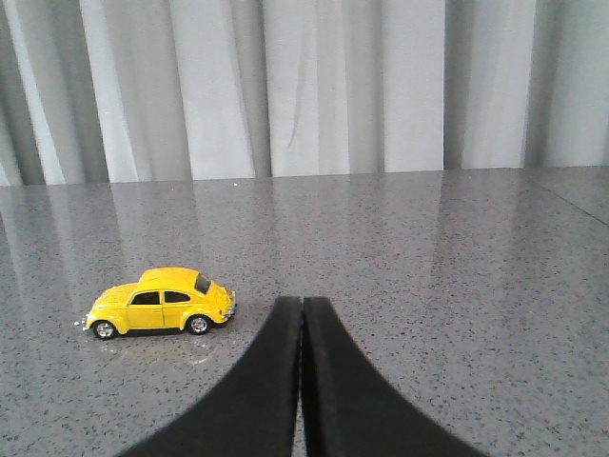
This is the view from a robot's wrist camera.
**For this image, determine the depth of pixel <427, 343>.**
Pixel <427, 343> appears at a camera distance of 329 mm.

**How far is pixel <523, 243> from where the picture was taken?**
The range from the camera to pixel <523, 243> is 484 mm.

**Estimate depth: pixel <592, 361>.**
The camera's distance to pixel <592, 361> comes out to 306 mm.

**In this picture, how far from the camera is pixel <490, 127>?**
The camera sees pixel <490, 127> at a depth of 724 mm.

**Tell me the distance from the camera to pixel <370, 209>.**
Pixel <370, 209> appears at a camera distance of 592 mm.

